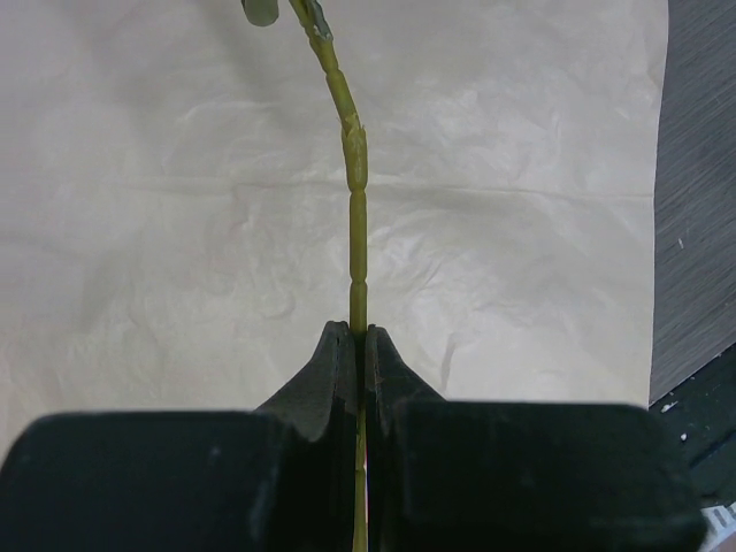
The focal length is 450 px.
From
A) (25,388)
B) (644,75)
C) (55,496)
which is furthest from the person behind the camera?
(644,75)

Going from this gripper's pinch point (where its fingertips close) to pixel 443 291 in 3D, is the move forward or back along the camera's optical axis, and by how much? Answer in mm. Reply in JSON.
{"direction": "forward", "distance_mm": 210}

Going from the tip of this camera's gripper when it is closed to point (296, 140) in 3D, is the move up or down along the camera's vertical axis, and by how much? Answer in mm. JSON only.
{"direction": "up", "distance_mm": 126}

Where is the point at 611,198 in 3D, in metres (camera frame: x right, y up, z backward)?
(0.199, 0.066, -0.368)

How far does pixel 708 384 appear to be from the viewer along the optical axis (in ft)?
1.23

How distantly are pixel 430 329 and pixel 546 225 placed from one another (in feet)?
0.41

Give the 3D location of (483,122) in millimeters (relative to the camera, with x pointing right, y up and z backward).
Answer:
(92, 125, -361)

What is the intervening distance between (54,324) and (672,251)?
0.49 meters

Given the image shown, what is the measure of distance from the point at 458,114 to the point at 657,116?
0.546 feet

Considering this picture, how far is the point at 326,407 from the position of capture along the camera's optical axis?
0.263 feet

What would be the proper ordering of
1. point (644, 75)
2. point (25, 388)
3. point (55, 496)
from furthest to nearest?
point (644, 75)
point (25, 388)
point (55, 496)

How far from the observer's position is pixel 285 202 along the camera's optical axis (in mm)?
352

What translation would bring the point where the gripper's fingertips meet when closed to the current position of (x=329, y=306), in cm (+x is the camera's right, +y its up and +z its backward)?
(-2.8, -0.4, -20.4)

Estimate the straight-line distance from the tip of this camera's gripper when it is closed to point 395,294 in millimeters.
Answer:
209

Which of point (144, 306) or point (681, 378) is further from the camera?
point (681, 378)

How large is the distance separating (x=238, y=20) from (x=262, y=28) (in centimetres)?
2.0

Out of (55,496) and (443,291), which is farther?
(443,291)

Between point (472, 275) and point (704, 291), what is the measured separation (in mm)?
201

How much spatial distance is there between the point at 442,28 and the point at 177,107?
0.717ft

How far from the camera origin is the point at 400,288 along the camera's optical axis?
357mm

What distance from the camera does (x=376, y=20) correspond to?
358 mm

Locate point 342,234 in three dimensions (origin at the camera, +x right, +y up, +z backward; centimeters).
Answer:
(-2.1, 3.5, -35.4)

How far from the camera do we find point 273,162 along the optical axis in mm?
352

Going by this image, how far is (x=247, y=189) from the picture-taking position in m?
0.35

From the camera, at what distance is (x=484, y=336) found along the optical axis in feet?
1.19

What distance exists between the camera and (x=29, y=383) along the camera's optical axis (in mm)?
332
